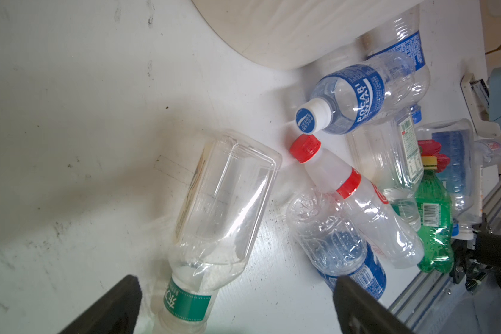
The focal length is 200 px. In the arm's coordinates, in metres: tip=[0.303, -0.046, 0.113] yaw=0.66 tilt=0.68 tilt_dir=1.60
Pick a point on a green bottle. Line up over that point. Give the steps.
Green bottle: pixel (432, 195)
Spot straight below the gripper: (205, 252)
Error right in the image ≈ 0.337 m
Error up in the image ≈ 0.031 m
Image right, in the arm's axes = (cos(yaw), sin(yaw)) = (cos(0.66), sin(0.66)) = (0.790, 0.613)
Image up, in the arm's axes = (-sin(yaw), cos(yaw)) = (-0.613, 0.790)
Move = error right × image right + error up × image up = 0.337 × (0.790, 0.613) + 0.031 × (-0.613, 0.790) = (0.247, 0.231) m
Goal = tip + move = (0.303, -0.046) + (0.247, 0.231) = (0.550, 0.185) m
Distance to move = √(0.247² + 0.231²) = 0.338 m
Lined up before the move (within 0.02 m)? 0.338 ≥ 0.02, so no
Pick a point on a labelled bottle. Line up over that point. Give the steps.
Labelled bottle: pixel (366, 88)
Spot straight below the gripper: (205, 252)
Error right in the image ≈ 0.155 m
Error up in the image ≈ 0.133 m
Image right, in the arm's axes = (cos(yaw), sin(yaw)) = (cos(0.66), sin(0.66)) = (0.790, 0.613)
Image up, in the arm's axes = (-sin(yaw), cos(yaw)) = (-0.613, 0.790)
Move = error right × image right + error up × image up = 0.155 × (0.790, 0.613) + 0.133 × (-0.613, 0.790) = (0.041, 0.200) m
Goal = tip + move = (0.303, -0.046) + (0.041, 0.200) = (0.344, 0.154) m
Distance to move = √(0.041² + 0.200²) = 0.204 m
Lined up before the move (within 0.02 m)? 0.204 ≥ 0.02, so no
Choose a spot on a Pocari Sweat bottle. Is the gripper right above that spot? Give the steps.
Pocari Sweat bottle: pixel (340, 254)
Spot straight below the gripper: (205, 252)
Error right in the image ≈ 0.132 m
Error up in the image ≈ -0.018 m
Image right, in the arm's axes = (cos(yaw), sin(yaw)) = (cos(0.66), sin(0.66)) = (0.790, 0.613)
Image up, in the arm's axes = (-sin(yaw), cos(yaw)) = (-0.613, 0.790)
Move = error right × image right + error up × image up = 0.132 × (0.790, 0.613) + (-0.018) × (-0.613, 0.790) = (0.115, 0.067) m
Goal = tip + move = (0.303, -0.046) + (0.115, 0.067) = (0.418, 0.021) m
Distance to move = √(0.115² + 0.067²) = 0.133 m
Lined up (within 0.02 m)? 0.133 ≥ 0.02, so no
